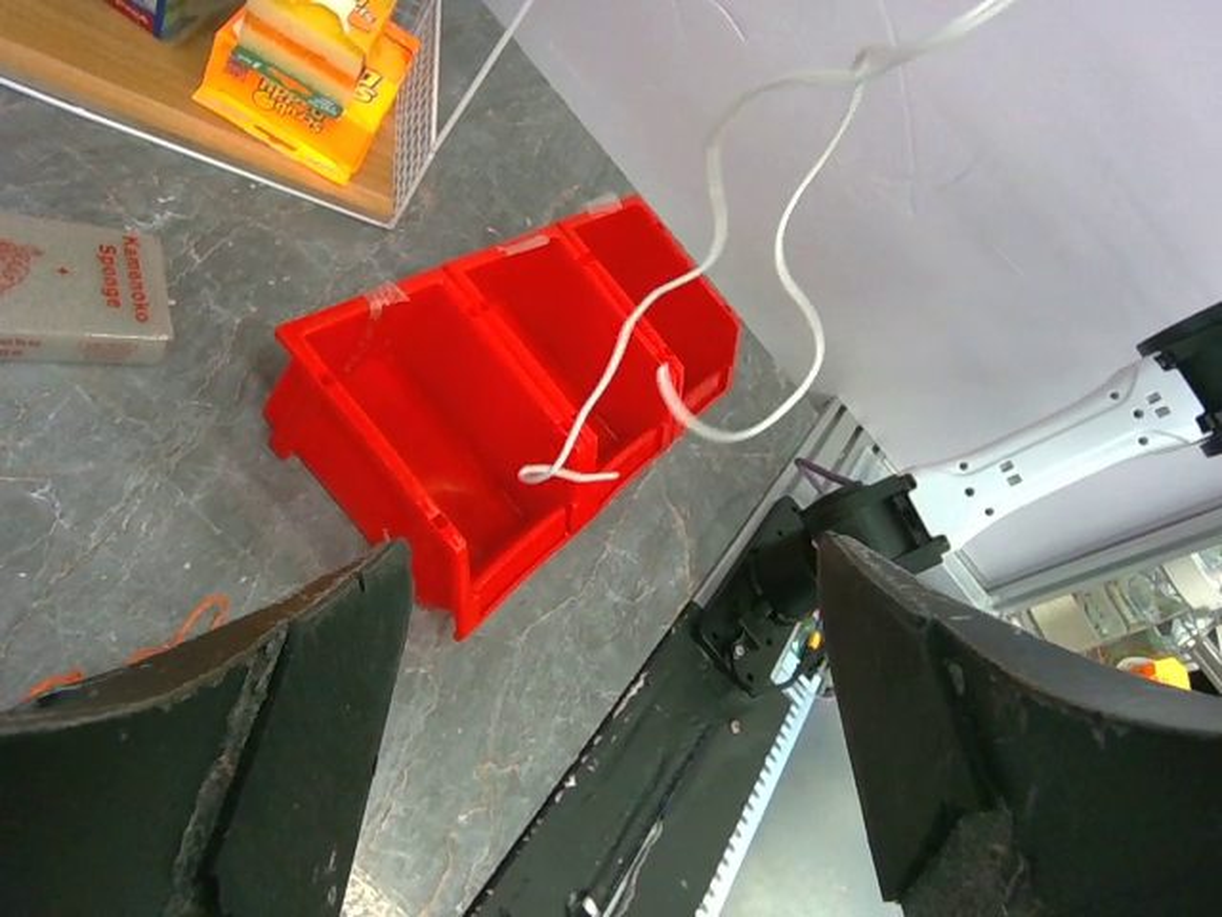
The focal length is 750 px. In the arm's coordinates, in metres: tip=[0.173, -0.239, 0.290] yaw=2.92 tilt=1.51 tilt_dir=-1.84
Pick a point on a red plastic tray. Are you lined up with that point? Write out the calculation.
Red plastic tray: at (417, 400)
Going straight down, the gripper lands at: (262, 803)
Offset right in the image ≈ 0.030 m
Offset up in the image ≈ 0.244 m
Image right, in the arm's axes = (cos(yaw), sin(yaw)) = (cos(2.92), sin(2.92)) = (-0.976, 0.220)
Image up, in the arm's axes = (-sin(yaw), cos(yaw)) = (-0.220, -0.976)
Move = offset right * image right + offset up * image up = 0.030 * (-0.976, 0.220) + 0.244 * (-0.220, -0.976) = (-0.083, -0.232) m
Goal = tip + move = (0.173, -0.239) + (-0.083, -0.232) = (0.090, -0.471) m
Distance to move = sqrt((-0.083)^2 + (-0.232)^2) = 0.246 m
Lined up (within 0.02 m)? 0.246 >= 0.02, so no
